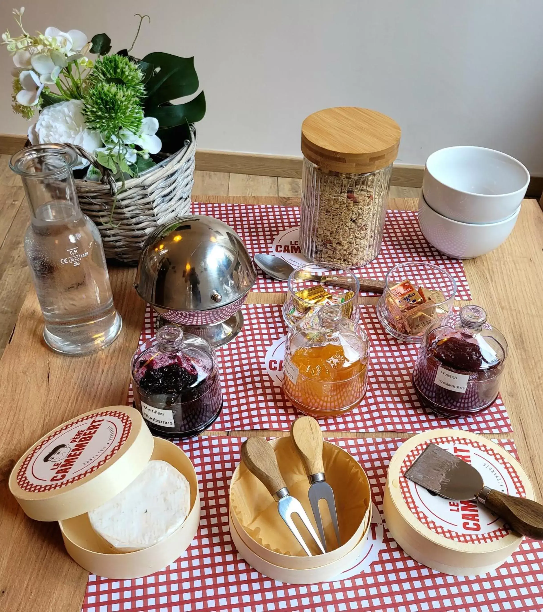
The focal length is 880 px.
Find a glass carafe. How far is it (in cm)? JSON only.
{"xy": [65, 254], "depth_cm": 91.0}
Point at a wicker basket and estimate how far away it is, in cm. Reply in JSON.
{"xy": [137, 201], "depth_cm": 99.2}
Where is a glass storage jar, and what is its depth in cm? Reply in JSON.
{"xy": [346, 183], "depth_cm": 102.4}
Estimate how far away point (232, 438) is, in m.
0.896
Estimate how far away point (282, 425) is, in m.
0.909
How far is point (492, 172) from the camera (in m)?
1.142
